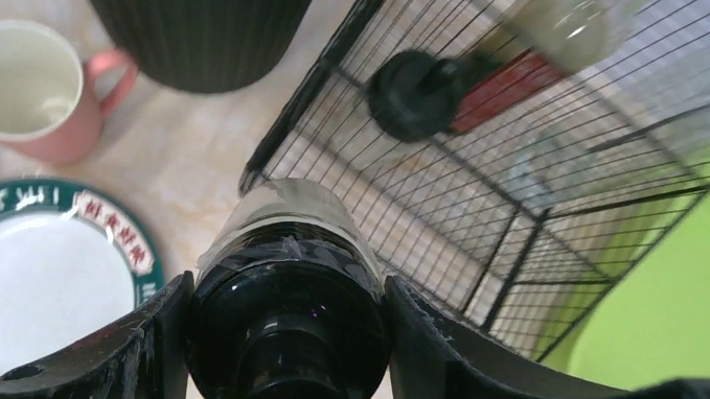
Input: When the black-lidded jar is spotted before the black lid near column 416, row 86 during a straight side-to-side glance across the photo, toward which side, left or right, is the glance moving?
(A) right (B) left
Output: A
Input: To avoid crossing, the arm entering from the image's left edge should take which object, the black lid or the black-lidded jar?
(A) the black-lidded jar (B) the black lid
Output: A
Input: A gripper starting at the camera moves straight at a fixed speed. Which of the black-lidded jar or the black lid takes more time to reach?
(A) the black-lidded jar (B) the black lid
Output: B
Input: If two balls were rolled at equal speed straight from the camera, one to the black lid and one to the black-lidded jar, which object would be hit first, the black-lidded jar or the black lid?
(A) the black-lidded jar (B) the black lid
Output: A
